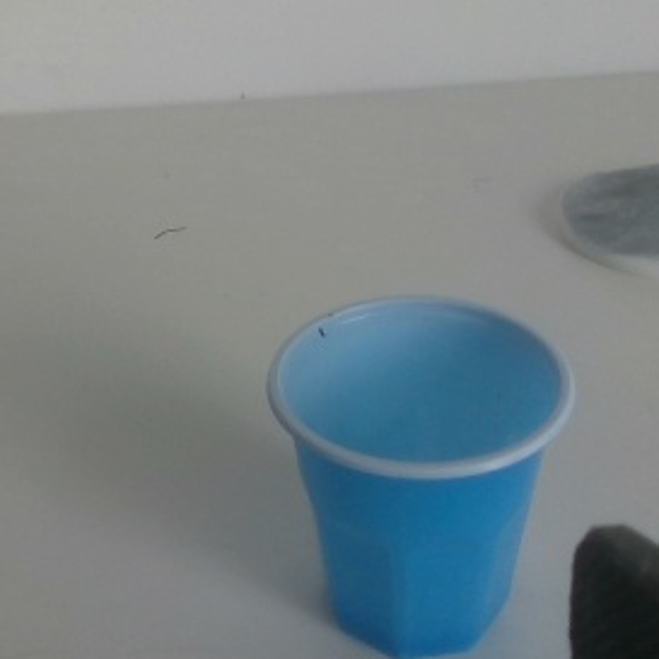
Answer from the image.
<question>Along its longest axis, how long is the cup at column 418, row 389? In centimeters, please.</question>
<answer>9.2</answer>
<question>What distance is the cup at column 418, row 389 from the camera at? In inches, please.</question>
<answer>11.9</answer>
